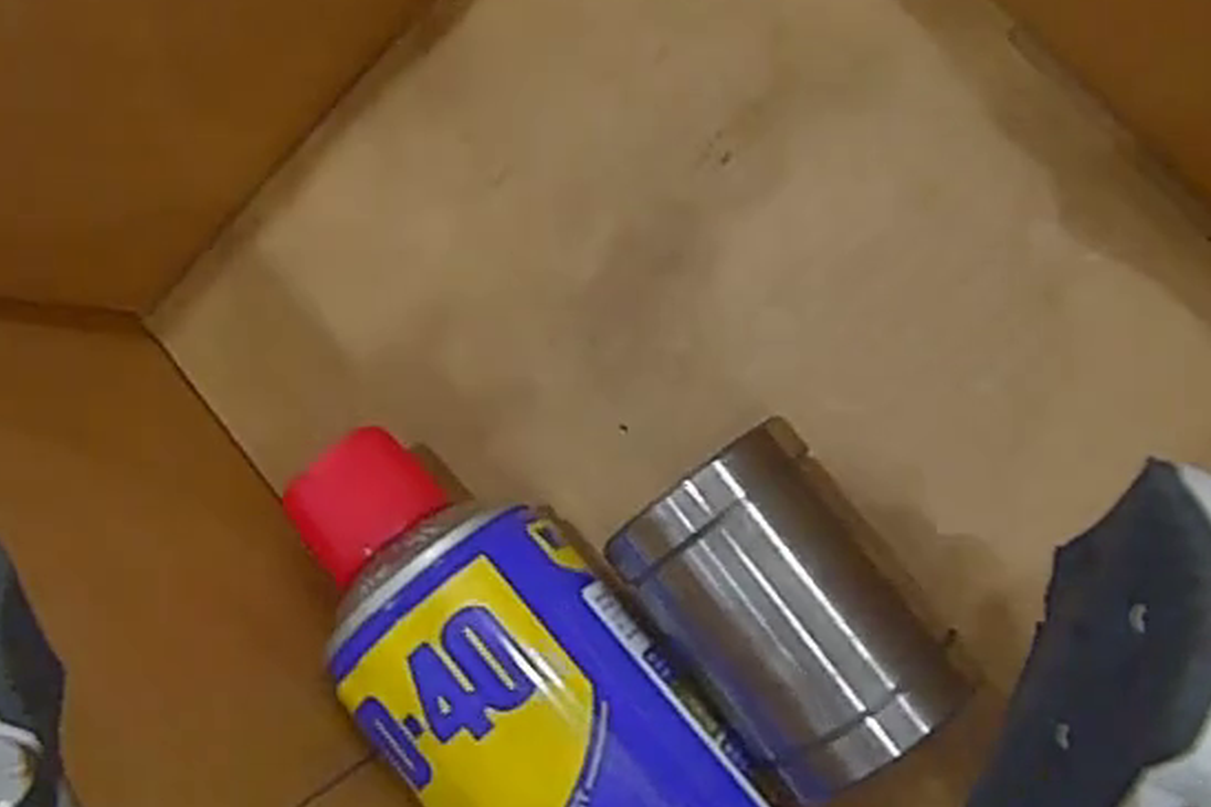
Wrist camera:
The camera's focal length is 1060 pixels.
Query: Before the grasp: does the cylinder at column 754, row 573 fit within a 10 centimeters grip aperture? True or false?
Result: True.
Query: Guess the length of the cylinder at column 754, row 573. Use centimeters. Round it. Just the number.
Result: 7
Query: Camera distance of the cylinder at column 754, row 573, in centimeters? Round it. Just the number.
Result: 21
